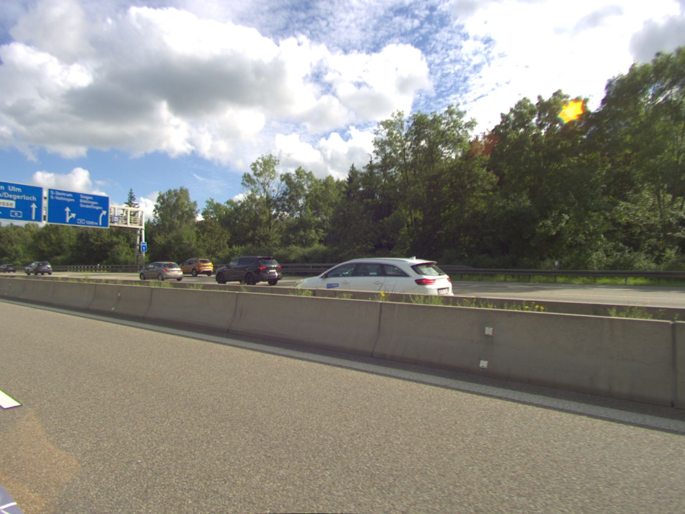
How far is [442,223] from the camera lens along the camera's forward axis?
3815 cm

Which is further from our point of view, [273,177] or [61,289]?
[273,177]

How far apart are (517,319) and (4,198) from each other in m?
56.7

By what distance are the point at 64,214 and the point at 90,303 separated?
46.1 meters

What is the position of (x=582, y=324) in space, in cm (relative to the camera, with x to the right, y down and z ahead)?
(272, 75, 508)

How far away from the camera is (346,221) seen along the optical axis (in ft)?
132

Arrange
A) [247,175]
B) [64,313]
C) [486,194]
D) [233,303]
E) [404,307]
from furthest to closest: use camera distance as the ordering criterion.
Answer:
1. [247,175]
2. [486,194]
3. [64,313]
4. [233,303]
5. [404,307]

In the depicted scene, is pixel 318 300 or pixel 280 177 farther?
pixel 280 177

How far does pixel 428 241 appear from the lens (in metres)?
38.1

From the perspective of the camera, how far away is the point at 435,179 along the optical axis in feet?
122

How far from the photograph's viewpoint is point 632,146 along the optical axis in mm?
29161

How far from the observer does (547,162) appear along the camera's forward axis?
32.6m

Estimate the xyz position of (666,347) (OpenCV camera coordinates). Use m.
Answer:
(3.31, 0.90, 4.64)

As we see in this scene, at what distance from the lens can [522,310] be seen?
5.90 metres

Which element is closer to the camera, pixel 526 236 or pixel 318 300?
pixel 318 300

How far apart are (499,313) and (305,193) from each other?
45.8m

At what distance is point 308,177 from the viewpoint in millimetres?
49274

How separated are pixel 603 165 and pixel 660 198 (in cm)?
415

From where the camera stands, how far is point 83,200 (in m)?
52.1

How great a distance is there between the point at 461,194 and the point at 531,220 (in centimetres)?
839

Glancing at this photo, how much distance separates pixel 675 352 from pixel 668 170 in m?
27.4

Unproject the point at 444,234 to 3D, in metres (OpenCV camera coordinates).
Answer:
(8.62, -1.90, 37.12)

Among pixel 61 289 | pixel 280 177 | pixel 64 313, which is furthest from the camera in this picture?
pixel 280 177
